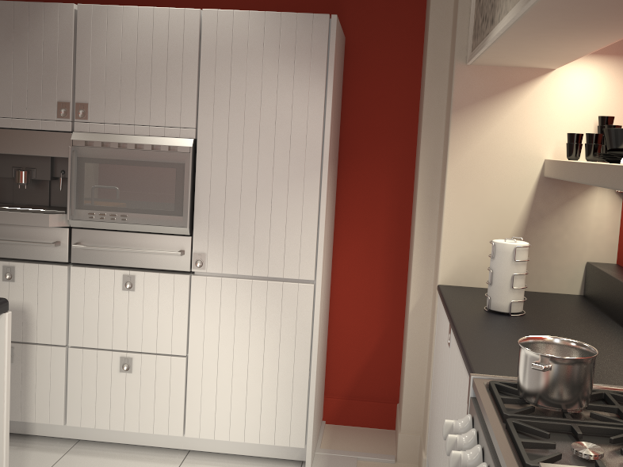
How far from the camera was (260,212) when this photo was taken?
343cm

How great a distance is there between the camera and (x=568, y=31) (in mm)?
2244

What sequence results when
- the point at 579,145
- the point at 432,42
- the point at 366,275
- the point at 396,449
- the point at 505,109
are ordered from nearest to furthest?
the point at 579,145
the point at 505,109
the point at 432,42
the point at 396,449
the point at 366,275

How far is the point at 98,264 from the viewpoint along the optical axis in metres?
3.56

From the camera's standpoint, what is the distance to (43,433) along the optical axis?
3.82 m

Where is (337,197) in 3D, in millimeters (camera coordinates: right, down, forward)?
(152, -215, 4125)

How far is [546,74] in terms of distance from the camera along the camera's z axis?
3247 millimetres

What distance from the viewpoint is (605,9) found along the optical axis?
1.88 m

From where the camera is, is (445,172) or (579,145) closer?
(579,145)

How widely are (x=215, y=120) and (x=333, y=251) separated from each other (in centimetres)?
117

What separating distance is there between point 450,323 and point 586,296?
3.14ft

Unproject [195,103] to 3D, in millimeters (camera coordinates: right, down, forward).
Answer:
(-564, -632, 3402)

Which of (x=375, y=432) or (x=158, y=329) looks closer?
(x=158, y=329)

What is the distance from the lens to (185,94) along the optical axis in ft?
11.2

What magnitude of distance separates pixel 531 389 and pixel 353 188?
2.41 meters

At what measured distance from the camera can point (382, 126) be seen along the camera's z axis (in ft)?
13.3

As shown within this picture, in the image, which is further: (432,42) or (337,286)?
(337,286)

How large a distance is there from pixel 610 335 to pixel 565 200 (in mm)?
885

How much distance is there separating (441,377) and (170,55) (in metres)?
1.96

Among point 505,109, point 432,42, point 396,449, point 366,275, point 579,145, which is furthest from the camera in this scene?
point 366,275

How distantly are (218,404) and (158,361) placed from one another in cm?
37

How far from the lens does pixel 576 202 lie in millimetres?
3306

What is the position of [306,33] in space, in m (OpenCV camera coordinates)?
(-0.02, -0.95, 3.31)
